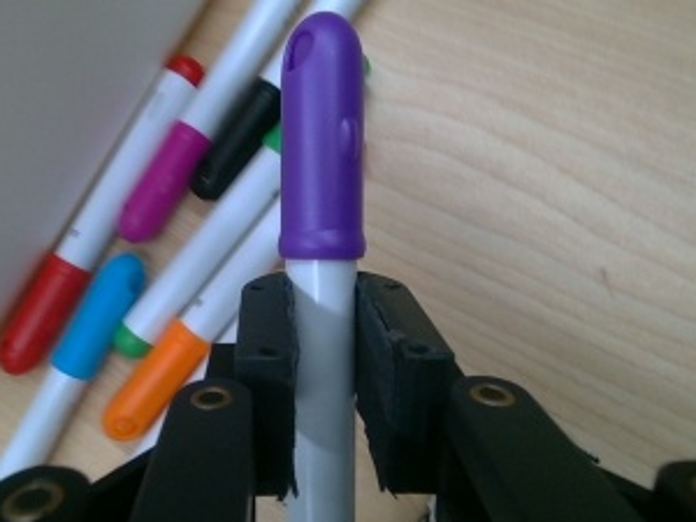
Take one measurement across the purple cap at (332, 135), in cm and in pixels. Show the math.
True size ~ 1.5 cm
Edges: (284, 135), (363, 135)
Size in pixels = 363 - 284 = 79 px
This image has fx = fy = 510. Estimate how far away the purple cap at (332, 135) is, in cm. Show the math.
Distance = focal length * true size / size in pixels = 510 * 1.5 / 79 = 9.7 cm
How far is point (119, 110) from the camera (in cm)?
18.0
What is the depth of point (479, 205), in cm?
17.4
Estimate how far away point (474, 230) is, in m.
0.173
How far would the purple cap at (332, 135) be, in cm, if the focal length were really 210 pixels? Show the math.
Distance = focal length * true size / size in pixels = 210 * 1.5 / 79 = 4.0 cm
